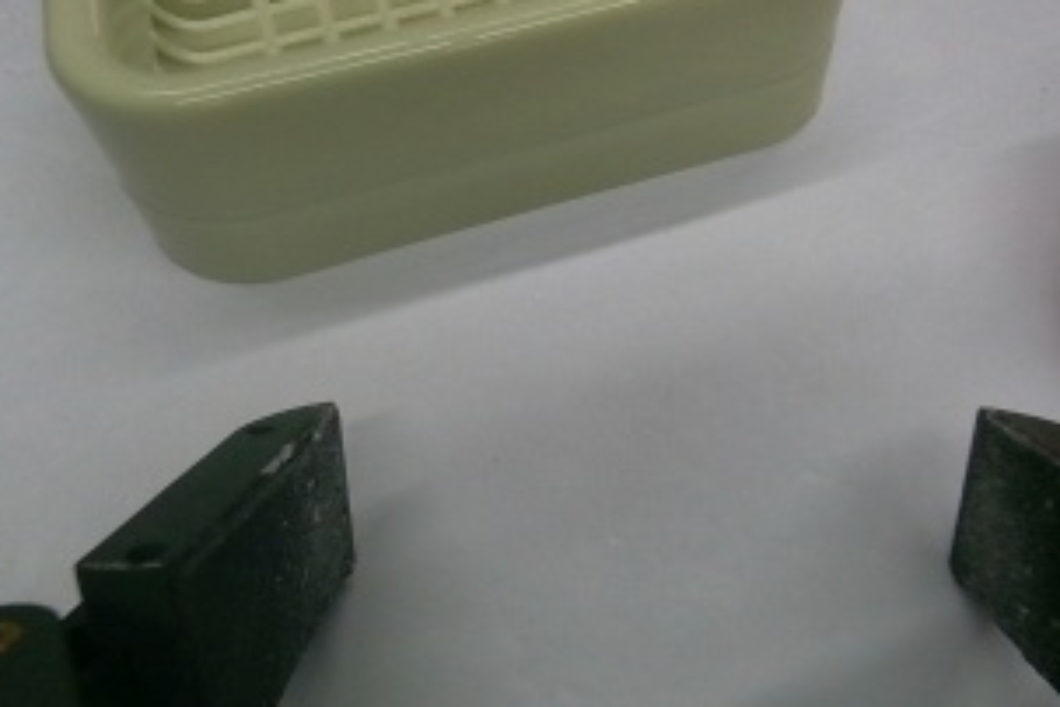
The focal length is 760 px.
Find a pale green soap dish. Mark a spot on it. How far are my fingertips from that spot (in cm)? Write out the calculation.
Where the fingertips would meet: at (642, 457), depth ≈ 11.4 cm
Pale green soap dish: at (334, 120), depth ≈ 10.3 cm
Forward = object depth - fingertip depth = 10.3 - 11.4 = -1.1 cm
Right of the fingertips ≈ -4.3 cm
Down from the fingertips ≈ -4.6 cm
Distance = sqrt(forward^2 + right^2 + down^2) = sqrt((-1.1)^2 + (-4.3)^2 + (-4.6)^2) = 6.4 cm
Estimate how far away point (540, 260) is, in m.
0.124
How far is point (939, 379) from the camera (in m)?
0.113
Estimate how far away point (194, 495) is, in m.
0.069
